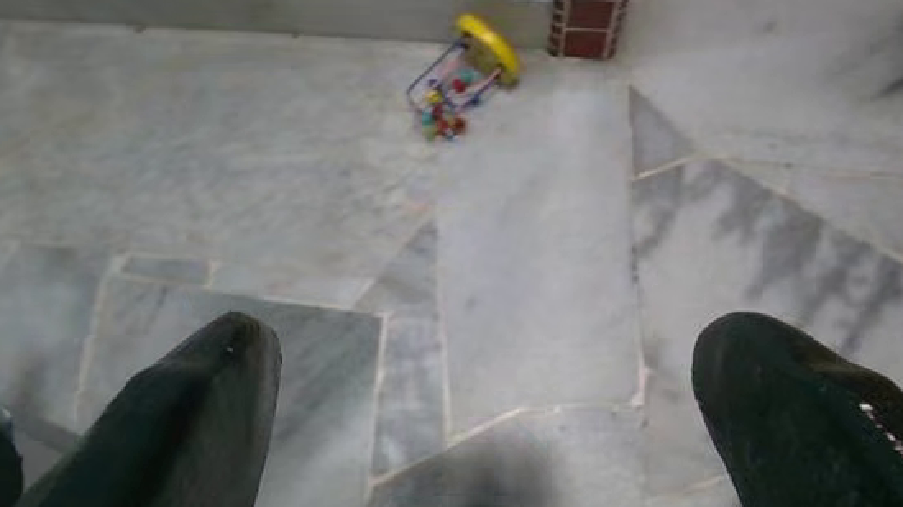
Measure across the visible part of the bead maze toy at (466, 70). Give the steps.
Actual size ≈ 13.0 cm
Opposite edges: (419, 118), (501, 36)
Apparent size = √((501 − 419)² + (118 − 36)²) = 116 px
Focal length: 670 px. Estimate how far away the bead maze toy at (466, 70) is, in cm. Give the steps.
Depth = focal length × actual size / apparent size = 670 × 13.0 / 116 = 75.1 cm
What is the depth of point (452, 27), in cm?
74.3
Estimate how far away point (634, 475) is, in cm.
63.8
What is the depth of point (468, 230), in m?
0.716
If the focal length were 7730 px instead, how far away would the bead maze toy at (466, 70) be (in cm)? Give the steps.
Depth = focal length × actual size / apparent size = 7730 × 13.0 / 116 = 866.3 cm
